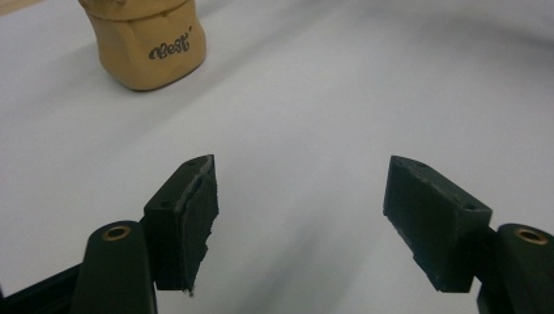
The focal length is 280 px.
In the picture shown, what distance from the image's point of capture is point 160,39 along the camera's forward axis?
0.672 ft

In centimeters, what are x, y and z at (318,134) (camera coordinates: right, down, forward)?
(3.1, -1.8, 21.8)

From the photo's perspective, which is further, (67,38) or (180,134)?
(67,38)

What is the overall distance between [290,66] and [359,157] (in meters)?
0.110

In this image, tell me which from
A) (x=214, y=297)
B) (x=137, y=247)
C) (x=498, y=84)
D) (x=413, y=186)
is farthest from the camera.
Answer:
(x=498, y=84)

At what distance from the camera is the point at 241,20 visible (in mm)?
299

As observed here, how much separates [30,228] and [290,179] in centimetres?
16.2

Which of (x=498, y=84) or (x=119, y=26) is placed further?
(x=498, y=84)

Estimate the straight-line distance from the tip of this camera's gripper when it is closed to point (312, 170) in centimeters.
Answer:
8.7

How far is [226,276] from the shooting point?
0.521 ft

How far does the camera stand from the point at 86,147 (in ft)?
0.664

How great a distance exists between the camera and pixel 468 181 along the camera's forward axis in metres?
0.200

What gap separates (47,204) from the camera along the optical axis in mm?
178

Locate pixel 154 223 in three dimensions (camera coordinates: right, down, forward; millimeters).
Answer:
(-30, 16, 70)

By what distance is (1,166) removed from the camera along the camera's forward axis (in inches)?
7.54

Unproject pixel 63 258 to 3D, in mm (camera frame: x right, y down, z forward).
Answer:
(-122, 58, 161)

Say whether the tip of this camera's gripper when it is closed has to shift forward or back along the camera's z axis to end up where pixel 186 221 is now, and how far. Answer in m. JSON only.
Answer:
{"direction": "back", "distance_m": 0.040}

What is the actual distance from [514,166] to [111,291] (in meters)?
0.260

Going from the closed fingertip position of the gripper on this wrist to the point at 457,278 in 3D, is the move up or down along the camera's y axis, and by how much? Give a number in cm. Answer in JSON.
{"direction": "down", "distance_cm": 2.3}

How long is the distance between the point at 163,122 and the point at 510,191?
0.256 metres

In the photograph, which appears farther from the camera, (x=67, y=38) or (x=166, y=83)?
(x=67, y=38)

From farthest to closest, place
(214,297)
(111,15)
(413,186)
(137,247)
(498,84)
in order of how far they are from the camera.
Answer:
1. (498,84)
2. (111,15)
3. (214,297)
4. (413,186)
5. (137,247)

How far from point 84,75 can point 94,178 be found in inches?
4.31

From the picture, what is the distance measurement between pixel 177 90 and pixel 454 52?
0.269 m

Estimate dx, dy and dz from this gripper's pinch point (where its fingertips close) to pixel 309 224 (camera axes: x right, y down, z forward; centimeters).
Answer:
(1.0, 3.4, 6.4)

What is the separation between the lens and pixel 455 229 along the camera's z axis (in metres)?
0.069

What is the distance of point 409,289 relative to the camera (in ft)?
0.520
